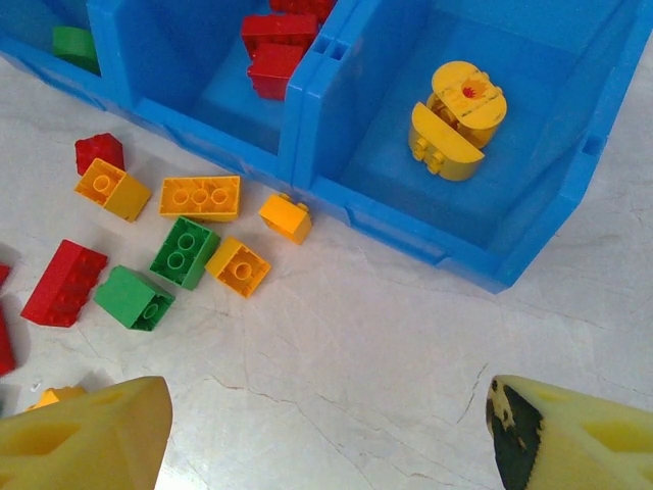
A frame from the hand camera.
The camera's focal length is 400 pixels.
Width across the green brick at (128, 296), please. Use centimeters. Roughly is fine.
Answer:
5 cm
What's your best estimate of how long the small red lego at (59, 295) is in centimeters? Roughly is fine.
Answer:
6 cm
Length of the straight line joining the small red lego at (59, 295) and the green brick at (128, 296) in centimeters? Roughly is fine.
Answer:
6 cm
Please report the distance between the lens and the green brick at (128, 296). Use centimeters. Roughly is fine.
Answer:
29 cm
